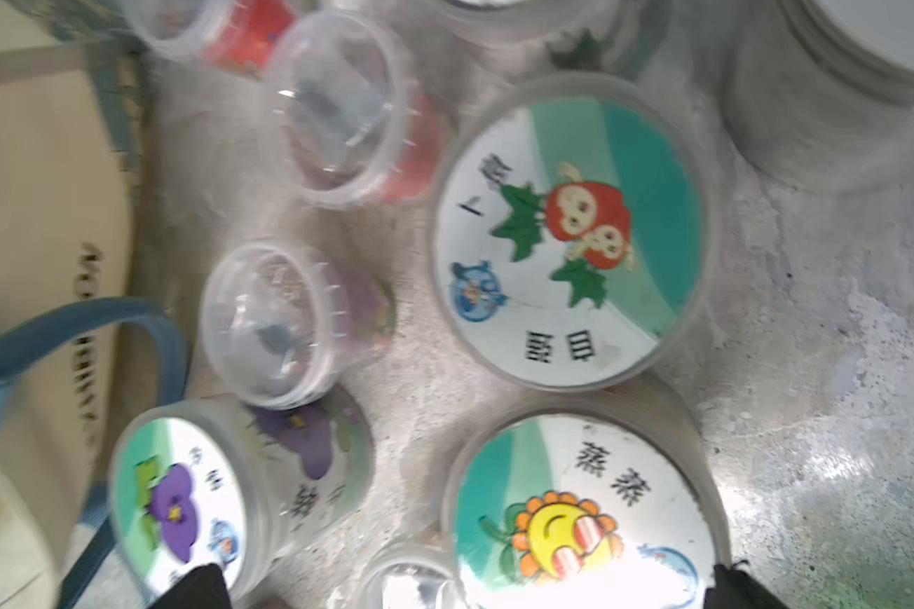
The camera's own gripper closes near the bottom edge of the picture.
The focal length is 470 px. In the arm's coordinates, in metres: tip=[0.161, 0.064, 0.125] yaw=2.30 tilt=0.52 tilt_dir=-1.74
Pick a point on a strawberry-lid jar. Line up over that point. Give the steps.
Strawberry-lid jar: at (572, 235)
Going straight down, the gripper lands at: (526, 505)
Offset right in the image ≈ 0.011 m
Offset up in the image ≈ 0.074 m
Image right, in the arm's axes = (cos(yaw), sin(yaw)) = (cos(2.30), sin(2.30)) = (-0.666, 0.746)
Image up, in the arm's axes = (-sin(yaw), cos(yaw)) = (-0.746, -0.666)
Move = offset right * image right + offset up * image up = 0.011 * (-0.666, 0.746) + 0.074 * (-0.746, -0.666) = (-0.063, -0.041) m
Target = tip + move = (0.161, 0.064) + (-0.063, -0.041) = (0.098, 0.023) m
Length of the move = sqrt((-0.063)^2 + (-0.041)^2) = 0.075 m
Lined up already (within 0.02 m)? 0.075 >= 0.02, so no
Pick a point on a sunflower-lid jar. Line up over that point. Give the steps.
Sunflower-lid jar: at (580, 556)
Going straight down, the gripper lands at: (526, 505)
Offset right in the image ≈ 0.016 m
Offset up in the image ≈ -0.010 m
Image right, in the arm's axes = (cos(yaw), sin(yaw)) = (cos(2.30), sin(2.30)) = (-0.666, 0.746)
Image up, in the arm's axes = (-sin(yaw), cos(yaw)) = (-0.746, -0.666)
Move = offset right * image right + offset up * image up = 0.016 * (-0.666, 0.746) + (-0.010) * (-0.746, -0.666) = (-0.003, 0.019) m
Target = tip + move = (0.161, 0.064) + (-0.003, 0.019) = (0.158, 0.083) m
Length of the move = sqrt((-0.003)^2 + 0.019^2) = 0.019 m
Lined up already (within 0.02 m)? 0.019 < 0.02, so yes
